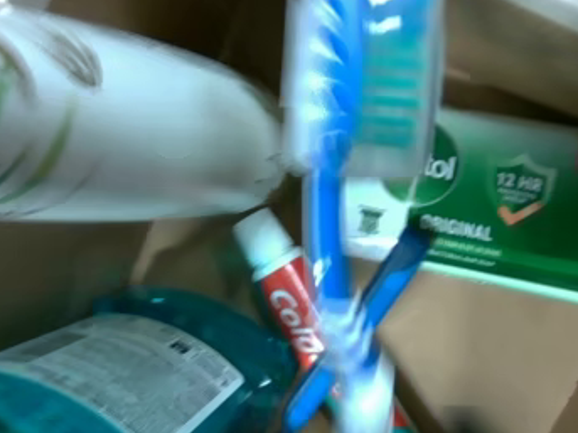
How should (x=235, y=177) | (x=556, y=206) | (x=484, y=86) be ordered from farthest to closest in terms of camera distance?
(x=484, y=86)
(x=556, y=206)
(x=235, y=177)

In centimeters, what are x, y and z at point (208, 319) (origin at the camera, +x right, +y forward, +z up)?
(-2.9, 20.5, -3.8)

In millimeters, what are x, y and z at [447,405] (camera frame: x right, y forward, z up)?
(62, 206, -74)

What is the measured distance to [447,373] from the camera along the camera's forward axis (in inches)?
8.06

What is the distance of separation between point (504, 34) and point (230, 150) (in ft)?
0.226

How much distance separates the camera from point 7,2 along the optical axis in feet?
0.426

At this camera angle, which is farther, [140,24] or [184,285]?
[184,285]

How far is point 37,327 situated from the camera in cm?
19.4

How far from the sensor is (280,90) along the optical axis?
215mm

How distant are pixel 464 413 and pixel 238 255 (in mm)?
110

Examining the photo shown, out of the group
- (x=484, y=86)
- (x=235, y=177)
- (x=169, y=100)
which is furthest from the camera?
(x=484, y=86)

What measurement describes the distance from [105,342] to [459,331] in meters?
0.124

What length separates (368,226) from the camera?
0.604 ft

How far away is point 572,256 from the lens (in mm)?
164

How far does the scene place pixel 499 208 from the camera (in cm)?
16.8

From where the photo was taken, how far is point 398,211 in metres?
0.179

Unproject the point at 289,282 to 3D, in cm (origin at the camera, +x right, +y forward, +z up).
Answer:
(0.1, 21.1, -2.5)

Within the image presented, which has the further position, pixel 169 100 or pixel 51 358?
pixel 51 358

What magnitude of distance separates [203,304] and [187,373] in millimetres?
49

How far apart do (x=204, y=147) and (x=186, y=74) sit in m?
0.015

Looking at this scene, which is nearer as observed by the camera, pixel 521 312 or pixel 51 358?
pixel 51 358

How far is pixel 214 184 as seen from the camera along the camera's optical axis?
0.133 m

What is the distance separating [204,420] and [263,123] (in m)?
0.085
